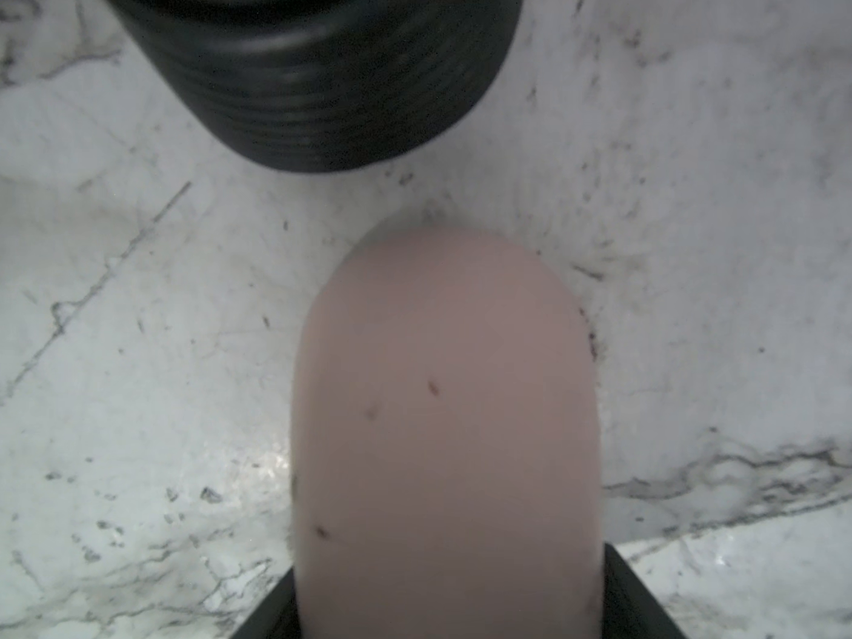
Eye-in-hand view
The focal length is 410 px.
(1) Does the ribbed black hose seen at [319, 74] appear on the left or right relative to the tool tip?
Solution: left
(2) From the camera, how far is the ribbed black hose seen at [319, 74]? Measure in cm.
Solution: 5.2 centimeters
